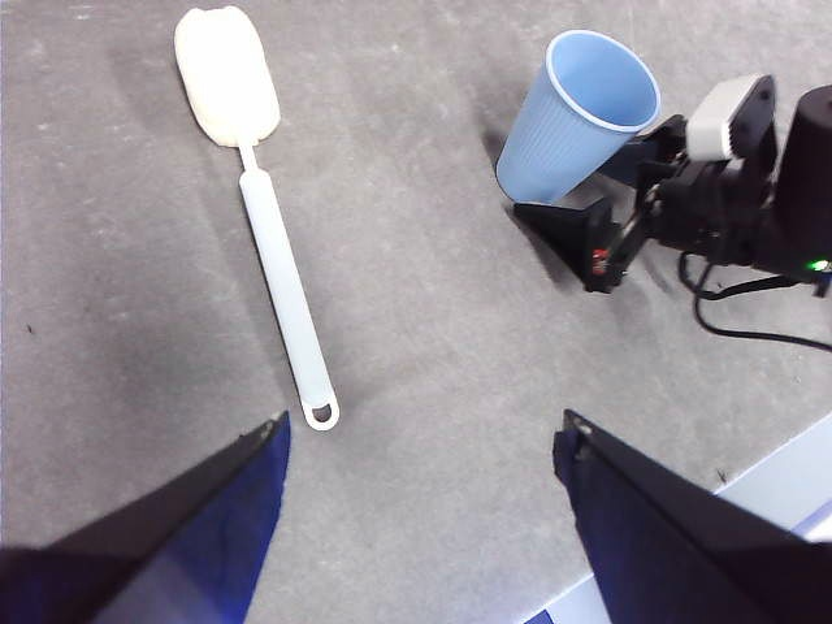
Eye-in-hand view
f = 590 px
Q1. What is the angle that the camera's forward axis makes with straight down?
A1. 31 deg

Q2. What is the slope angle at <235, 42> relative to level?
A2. 18 deg

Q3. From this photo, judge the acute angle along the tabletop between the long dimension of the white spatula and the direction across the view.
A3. 65 deg

